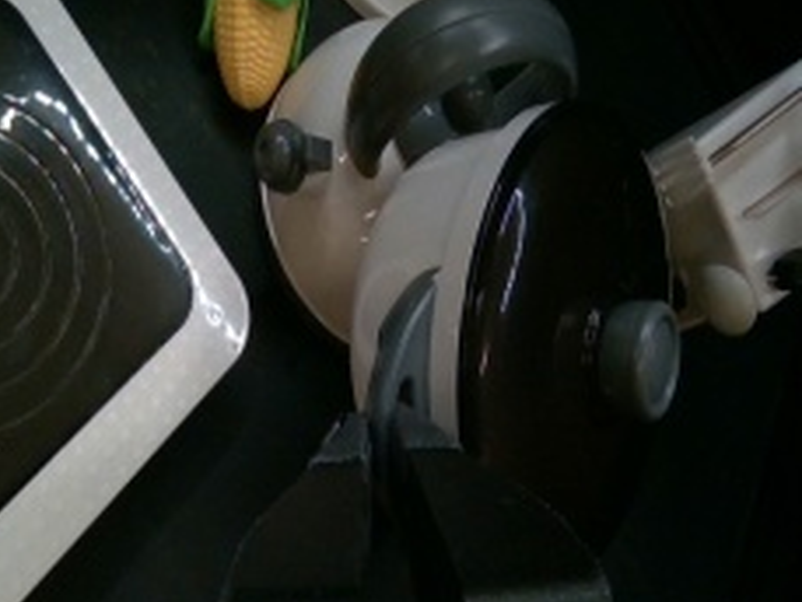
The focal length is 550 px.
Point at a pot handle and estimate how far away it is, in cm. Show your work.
Pixel: (446, 40)
Endpoints: (349, 108), (562, 18)
Span in the image = √((562 - 349)² + (108 - 18)²) = 231 px
Physical span ≈ 7.8 cm
Depth = focal length × physical span / span in the image = 550 × 7.8 / 231 = 18.6 cm
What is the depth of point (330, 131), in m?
0.217
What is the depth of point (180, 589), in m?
0.216
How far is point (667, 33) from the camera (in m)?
0.474
